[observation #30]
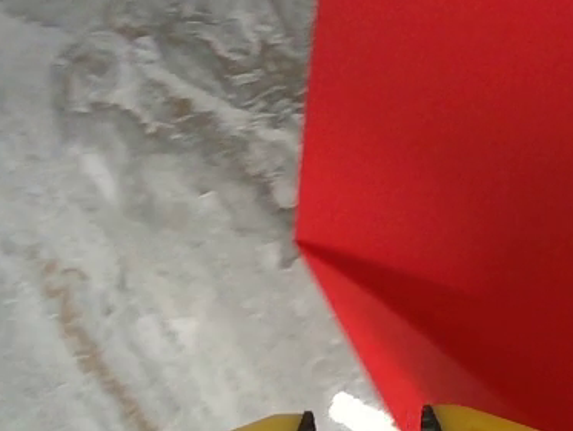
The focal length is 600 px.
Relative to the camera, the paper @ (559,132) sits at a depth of four inches.
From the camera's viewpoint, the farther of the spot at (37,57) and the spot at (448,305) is the spot at (37,57).
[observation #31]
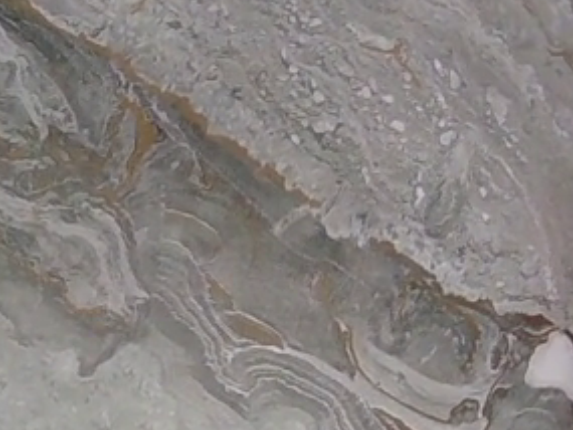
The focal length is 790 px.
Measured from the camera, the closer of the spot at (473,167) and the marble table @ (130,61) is the marble table @ (130,61).
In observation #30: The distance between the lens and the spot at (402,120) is five inches.
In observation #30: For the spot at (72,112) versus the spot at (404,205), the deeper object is the spot at (72,112).
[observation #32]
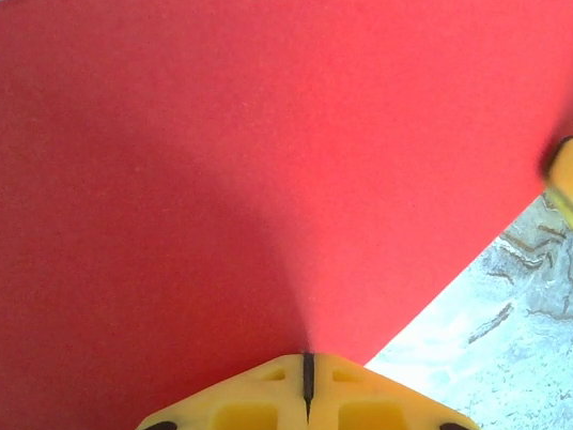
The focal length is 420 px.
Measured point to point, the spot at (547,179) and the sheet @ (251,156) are four inches apart.
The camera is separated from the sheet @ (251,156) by three inches.
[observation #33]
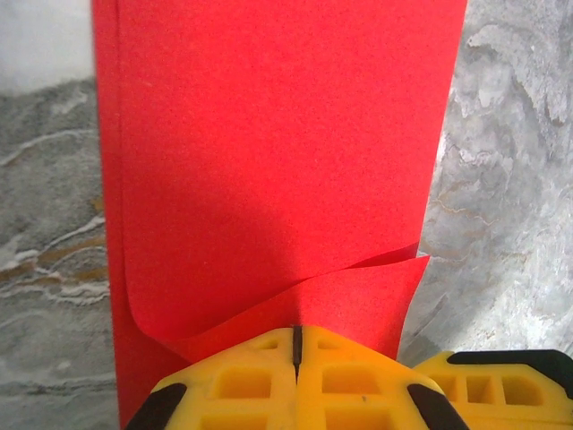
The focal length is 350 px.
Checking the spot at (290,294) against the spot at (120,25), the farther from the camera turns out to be the spot at (290,294).
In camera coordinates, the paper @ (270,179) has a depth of three inches.
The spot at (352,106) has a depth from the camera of three inches.
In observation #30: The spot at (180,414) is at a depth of seven inches.
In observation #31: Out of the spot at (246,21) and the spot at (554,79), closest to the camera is the spot at (246,21).
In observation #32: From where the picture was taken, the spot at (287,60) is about three inches away.
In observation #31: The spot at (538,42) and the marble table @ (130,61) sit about five inches from each other.
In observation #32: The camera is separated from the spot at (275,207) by three inches.
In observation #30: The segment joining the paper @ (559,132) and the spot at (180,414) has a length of five inches.
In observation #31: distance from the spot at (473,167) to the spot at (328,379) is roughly three inches
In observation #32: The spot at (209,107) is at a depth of three inches.
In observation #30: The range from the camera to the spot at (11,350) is eight inches.
